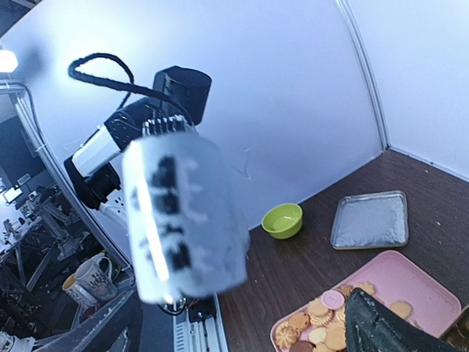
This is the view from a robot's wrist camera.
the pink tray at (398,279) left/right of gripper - right
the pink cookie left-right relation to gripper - right
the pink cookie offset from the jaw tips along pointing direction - 0.206 m
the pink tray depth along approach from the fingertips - 0.205 m
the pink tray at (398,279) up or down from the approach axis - down
